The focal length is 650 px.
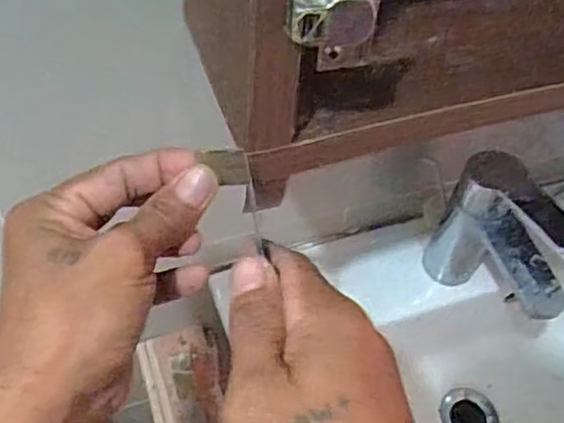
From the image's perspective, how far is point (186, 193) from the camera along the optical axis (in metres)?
0.311

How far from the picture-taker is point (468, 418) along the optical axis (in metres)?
0.696

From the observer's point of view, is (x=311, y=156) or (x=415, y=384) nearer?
(x=311, y=156)

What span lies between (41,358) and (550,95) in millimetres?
289

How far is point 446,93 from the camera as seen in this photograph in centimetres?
34.2

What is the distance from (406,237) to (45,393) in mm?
465

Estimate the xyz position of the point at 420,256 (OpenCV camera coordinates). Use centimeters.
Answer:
(13.9, 4.5, 65.3)

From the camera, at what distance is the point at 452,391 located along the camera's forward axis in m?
0.701

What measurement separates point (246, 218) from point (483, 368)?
1.021 ft

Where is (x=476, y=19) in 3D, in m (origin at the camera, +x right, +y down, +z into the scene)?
(0.114, -0.113, 0.383)

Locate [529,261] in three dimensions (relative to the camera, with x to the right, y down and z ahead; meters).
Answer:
(0.202, 0.041, 0.532)

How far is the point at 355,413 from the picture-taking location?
0.750 ft

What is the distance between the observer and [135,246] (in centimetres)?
28.1

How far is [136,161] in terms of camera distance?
314 millimetres

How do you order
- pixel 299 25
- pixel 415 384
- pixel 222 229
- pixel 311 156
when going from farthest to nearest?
pixel 415 384 > pixel 222 229 > pixel 311 156 > pixel 299 25

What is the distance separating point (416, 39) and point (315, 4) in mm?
142

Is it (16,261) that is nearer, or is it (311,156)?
(16,261)

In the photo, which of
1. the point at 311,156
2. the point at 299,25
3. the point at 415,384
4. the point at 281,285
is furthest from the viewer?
the point at 415,384

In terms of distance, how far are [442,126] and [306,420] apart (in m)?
0.181

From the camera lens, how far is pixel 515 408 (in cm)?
69.0

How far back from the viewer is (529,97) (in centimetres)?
35.3

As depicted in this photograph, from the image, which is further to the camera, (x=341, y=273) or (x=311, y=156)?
(x=341, y=273)

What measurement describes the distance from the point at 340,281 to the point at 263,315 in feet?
1.276
